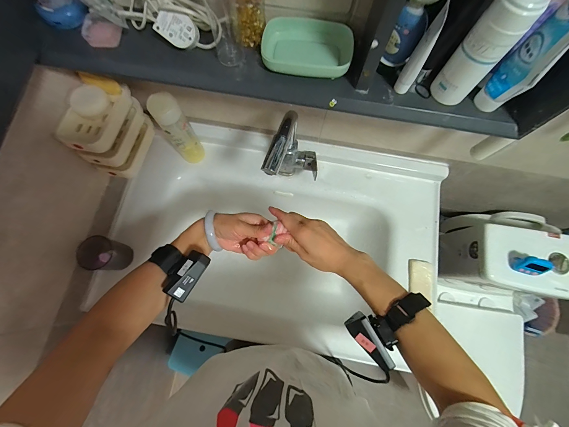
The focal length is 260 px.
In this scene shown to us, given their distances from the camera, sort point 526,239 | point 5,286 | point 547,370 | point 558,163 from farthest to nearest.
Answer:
point 547,370
point 526,239
point 558,163
point 5,286

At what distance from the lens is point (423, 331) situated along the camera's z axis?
0.31 m

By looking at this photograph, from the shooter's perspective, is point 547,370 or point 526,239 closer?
point 526,239

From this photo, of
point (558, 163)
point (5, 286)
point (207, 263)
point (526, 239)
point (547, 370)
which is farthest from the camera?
point (547, 370)

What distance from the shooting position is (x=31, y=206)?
1.427ft

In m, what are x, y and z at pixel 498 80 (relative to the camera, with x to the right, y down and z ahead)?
(0.271, -0.168, 0.327)

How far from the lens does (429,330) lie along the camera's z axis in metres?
0.32

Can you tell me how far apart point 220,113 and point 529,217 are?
0.97 meters

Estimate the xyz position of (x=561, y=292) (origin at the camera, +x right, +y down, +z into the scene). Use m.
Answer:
(0.712, 0.203, 0.664)

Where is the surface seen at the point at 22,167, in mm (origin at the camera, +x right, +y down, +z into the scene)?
(-408, -71, 403)

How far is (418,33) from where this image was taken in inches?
12.09

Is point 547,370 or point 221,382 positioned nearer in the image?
point 221,382

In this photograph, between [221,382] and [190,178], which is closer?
[221,382]

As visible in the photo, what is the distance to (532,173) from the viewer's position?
632 millimetres

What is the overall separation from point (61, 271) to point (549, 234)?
1.16 m

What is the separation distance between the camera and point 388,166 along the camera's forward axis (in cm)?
67.7

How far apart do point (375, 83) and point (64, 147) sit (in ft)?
1.81

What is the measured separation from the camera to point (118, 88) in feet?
1.63

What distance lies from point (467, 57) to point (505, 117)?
0.12 metres

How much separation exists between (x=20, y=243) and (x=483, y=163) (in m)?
0.96

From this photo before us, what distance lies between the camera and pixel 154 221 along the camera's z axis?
668 millimetres

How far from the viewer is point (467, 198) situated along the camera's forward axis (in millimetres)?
814

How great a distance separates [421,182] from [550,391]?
1525 mm
